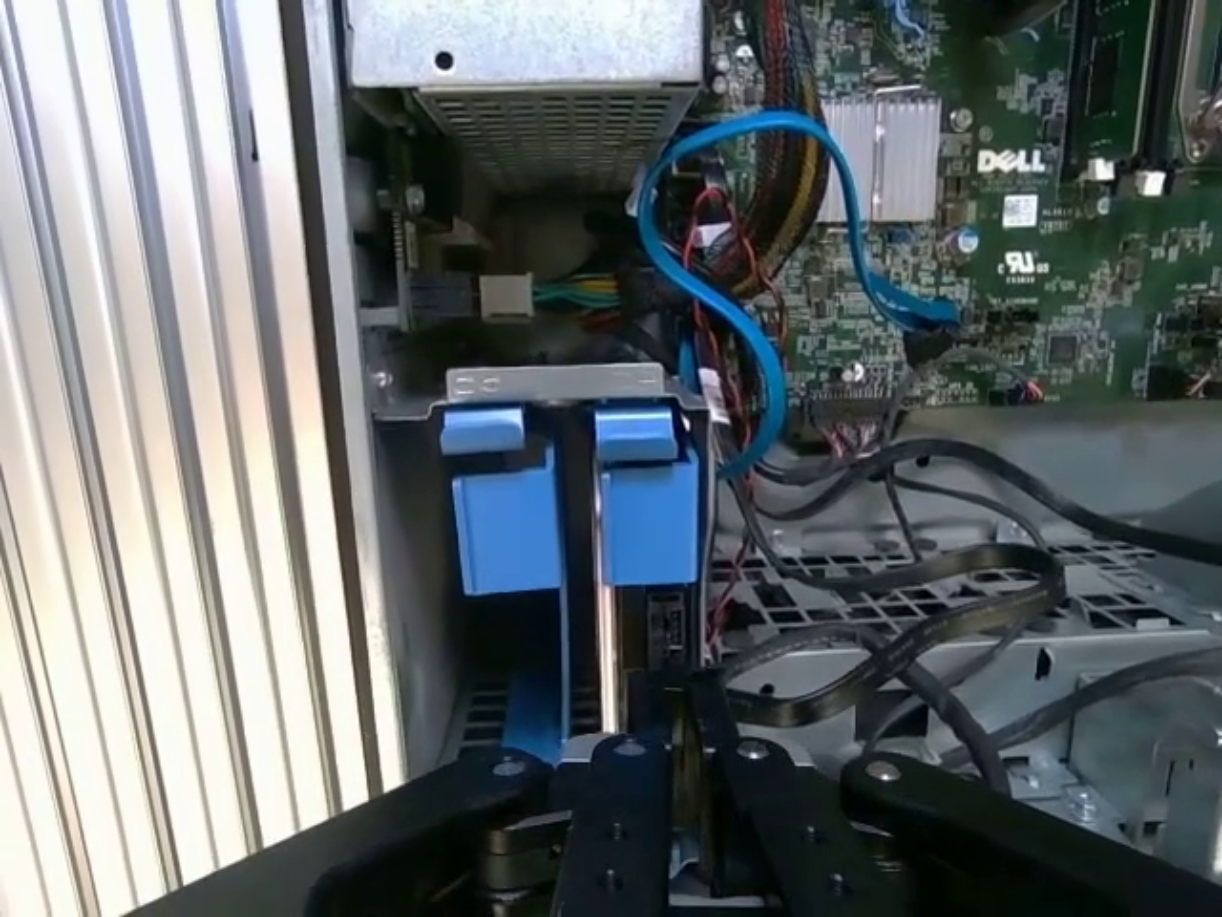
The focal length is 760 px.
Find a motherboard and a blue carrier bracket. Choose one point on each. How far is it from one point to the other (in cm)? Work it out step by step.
Motherboard: at (1062, 209), depth ≈ 28.9 cm
Blue carrier bracket: at (646, 463), depth ≈ 15.9 cm
Offset in the image plane ≈ 19.5 cm
Depth offset = 28.9 - 15.9 = 13.0 cm
Straight-line distance = sqrt(offset in the image plane^2 + depth offset^2) = sqrt(19.5^2 + 13.0^2) = 23.4 cm
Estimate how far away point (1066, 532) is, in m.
0.32
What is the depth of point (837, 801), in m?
0.09
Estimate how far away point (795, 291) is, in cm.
28.9
